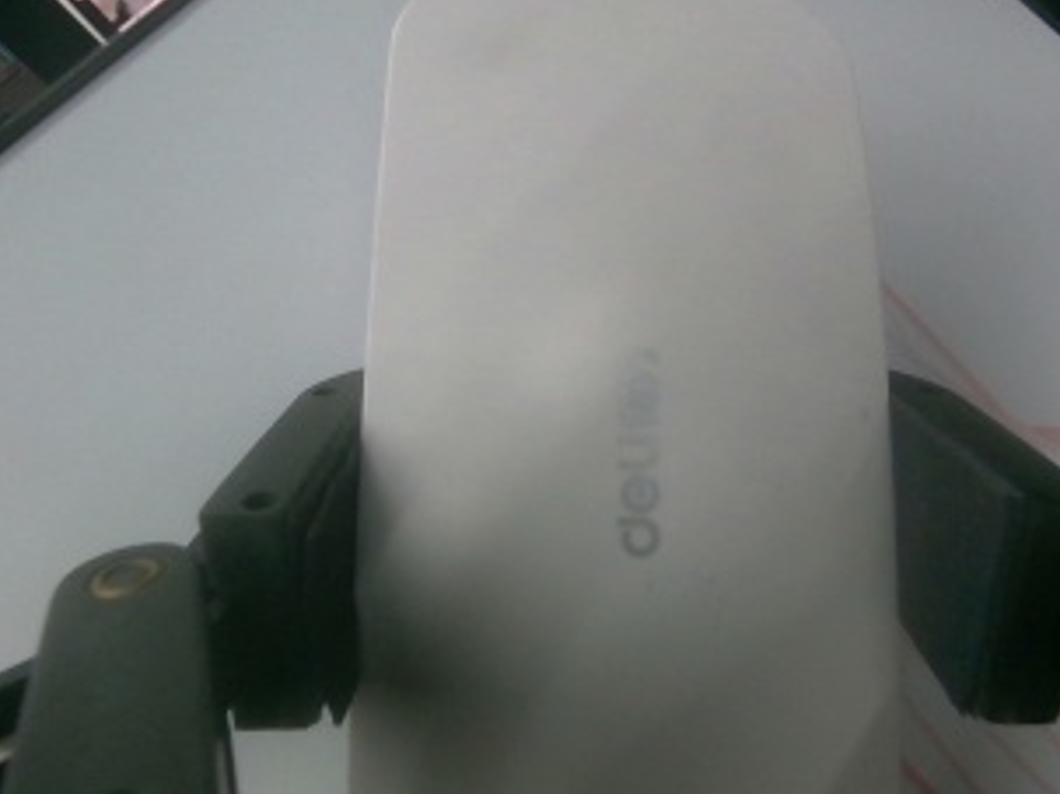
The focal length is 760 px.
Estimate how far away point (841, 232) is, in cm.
8.9
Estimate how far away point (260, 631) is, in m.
0.069
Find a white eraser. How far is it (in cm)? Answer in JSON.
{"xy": [631, 557], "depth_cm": 8.2}
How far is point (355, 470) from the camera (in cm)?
8.2
